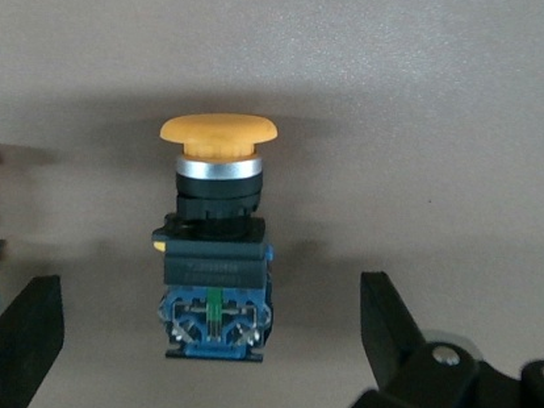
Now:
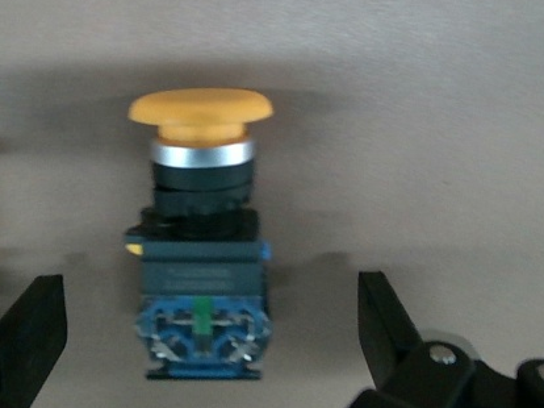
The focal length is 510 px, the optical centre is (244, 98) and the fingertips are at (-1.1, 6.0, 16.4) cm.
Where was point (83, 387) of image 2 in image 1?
[112, 364]
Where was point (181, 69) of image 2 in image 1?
[204, 96]
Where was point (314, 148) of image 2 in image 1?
[315, 166]
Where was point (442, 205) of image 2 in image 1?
[427, 219]
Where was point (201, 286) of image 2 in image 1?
[214, 279]
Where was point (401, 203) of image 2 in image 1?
[390, 215]
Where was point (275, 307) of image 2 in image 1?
[278, 298]
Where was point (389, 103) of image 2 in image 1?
[380, 130]
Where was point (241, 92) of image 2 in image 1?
[252, 118]
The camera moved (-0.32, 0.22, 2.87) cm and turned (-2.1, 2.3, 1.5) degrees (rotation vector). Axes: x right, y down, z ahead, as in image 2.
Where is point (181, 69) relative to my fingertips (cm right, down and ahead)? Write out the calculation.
In image 1: (204, 96)
Lens distortion: small
With the camera's turn undone = (204, 96) rotated by (2.1, -2.3, -1.5) degrees = (183, 79)
Parallax in y = 79 - 69 = 10 px
Pixels from centre = 79 - 98 = -19 px
Depth = (focal length · move down - pixels from centre · move ahead) / parallax = (510 · 0.22 - (-19) · 2.87) / 10 = (112.2 - (-54.53)) / 10 = 166.73 / 10 = 16.7 cm
Right of the camera = (x - centre x) · depth / focal length = (181 - 244) · 16.7 / 510 = -2.1 cm
Down from the camera = (y - centre y) · depth / focal length = (69 - 98) · 16.7 / 510 = -0.9 cm
Offset = (right, down, depth) - fingertips = (-2.1, -0.9, 16.7) - (-1.1, 6.0, 16.4) = (-1.0, -6.9, 0.3) cm
Between the fingers? no
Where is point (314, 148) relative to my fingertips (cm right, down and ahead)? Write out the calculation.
In image 1: (315, 166)
Lens distortion: small
With the camera's turn undone = (315, 166) rotated by (2.1, -2.3, -1.5) degrees = (295, 145)
Parallax in x = 295 - 314 = -19 px
Pixels from centre = 295 - 244 = 51 px
Depth = (focal length · move right - pixels from centre · move ahead) / parallax = (510 · (-0.32) - 51 · 2.87) / (-19) = (-163.2 - 146.37) / (-19) = -309.57 / (-19) = 16.3 cm
Right of the camera = (x - centre x) · depth / focal length = (314 - 244) · 16.3 / 510 = 2.2 cm
Down from the camera = (y - centre y) · depth / focal length = (148 - 98) · 16.3 / 510 = 1.6 cm
Offset = (right, down, depth) - fingertips = (2.2, 1.6, 16.3) - (-1.1, 6.0, 16.4) = (3.3, -4.4, -0.1) cm
Between the fingers? no
